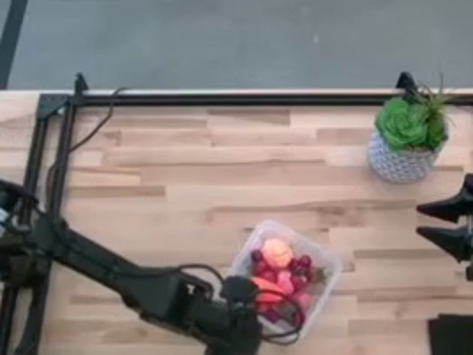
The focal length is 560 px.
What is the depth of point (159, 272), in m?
0.76
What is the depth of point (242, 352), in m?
0.84
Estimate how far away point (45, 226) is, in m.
0.67
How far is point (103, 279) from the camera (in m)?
0.72
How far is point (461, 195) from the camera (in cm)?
87.9
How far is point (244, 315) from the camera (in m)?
0.79
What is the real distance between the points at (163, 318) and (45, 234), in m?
0.20
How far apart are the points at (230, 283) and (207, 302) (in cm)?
13.7
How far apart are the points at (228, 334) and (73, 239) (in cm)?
24.1
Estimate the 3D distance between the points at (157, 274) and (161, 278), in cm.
0.7
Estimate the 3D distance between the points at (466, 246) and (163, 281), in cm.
43.6
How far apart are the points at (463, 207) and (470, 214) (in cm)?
1.7
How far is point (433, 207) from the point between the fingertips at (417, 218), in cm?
3.3
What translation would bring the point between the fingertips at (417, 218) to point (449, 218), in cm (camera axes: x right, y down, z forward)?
5.7, 0.2, 2.3
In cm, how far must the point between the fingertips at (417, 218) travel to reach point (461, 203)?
7.3
